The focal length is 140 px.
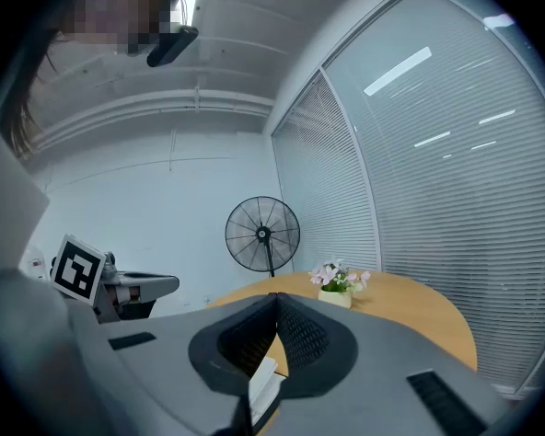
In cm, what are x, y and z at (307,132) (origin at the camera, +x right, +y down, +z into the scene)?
(33.1, -81.4, 119.0)

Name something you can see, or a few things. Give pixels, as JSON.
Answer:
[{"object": "notebook", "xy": [262, 385]}]

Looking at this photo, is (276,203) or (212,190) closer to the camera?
(276,203)

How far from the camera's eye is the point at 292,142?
1.436 meters

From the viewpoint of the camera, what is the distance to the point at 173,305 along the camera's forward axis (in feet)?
4.336

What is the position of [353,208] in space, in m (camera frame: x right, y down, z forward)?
(0.555, -0.071, 0.876)

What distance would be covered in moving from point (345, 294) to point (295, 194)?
1.206 meters

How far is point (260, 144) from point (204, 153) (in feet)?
2.792

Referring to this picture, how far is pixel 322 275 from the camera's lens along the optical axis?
0.462 metres

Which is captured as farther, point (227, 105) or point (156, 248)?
point (227, 105)

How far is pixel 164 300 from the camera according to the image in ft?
4.240

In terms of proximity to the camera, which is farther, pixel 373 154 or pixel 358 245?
pixel 358 245

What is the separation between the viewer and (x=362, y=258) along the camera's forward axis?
829 millimetres

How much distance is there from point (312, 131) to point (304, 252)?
47.47 inches

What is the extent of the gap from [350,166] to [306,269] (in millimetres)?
1109

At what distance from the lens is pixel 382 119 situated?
58.1cm

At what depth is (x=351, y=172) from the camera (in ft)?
2.815

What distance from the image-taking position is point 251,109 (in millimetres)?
1683
